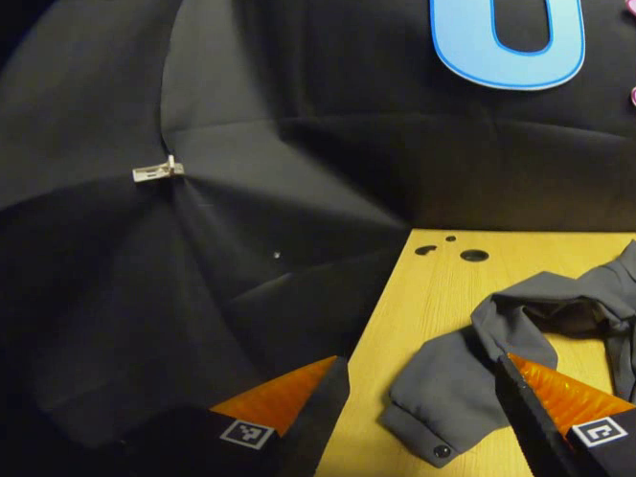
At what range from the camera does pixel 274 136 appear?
572 mm

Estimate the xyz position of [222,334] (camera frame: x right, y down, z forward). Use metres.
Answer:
(-0.207, 0.216, 0.583)

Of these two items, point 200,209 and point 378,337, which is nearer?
point 378,337

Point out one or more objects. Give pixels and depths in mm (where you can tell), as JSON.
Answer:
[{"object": "black cloth wall", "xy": [344, 160], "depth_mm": 579}, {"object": "metal clip", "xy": [157, 171]}]

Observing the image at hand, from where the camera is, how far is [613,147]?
353mm

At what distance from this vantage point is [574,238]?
1.506ft

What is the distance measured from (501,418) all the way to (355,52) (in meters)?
0.61

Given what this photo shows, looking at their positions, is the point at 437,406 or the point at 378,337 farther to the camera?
the point at 378,337

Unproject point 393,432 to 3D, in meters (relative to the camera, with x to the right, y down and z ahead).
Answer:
(0.048, 0.193, 0.214)

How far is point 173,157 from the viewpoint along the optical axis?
0.52 m

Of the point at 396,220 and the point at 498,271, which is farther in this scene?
the point at 396,220

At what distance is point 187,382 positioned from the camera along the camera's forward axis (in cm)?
50.4

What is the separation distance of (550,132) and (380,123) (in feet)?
1.04

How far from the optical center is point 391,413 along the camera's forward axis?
0.755 feet

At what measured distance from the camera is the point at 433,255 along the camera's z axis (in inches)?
20.38

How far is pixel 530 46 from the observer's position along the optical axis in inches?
12.54

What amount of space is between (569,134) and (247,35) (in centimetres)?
66.6

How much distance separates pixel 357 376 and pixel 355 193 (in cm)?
41.9
